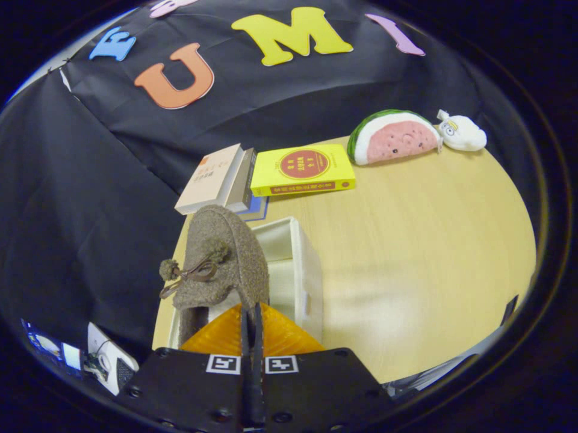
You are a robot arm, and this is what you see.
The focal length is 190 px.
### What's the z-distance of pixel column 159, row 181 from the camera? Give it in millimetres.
approximately 841 mm

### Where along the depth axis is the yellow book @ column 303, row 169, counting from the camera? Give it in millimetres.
approximately 501 mm

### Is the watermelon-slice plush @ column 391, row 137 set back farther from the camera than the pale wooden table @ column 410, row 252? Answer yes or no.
yes

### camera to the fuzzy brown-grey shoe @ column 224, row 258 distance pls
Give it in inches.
approximately 5.5 in

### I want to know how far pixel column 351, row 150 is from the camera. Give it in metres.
approximately 0.504 m

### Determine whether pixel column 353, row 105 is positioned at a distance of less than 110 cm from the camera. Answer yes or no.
yes

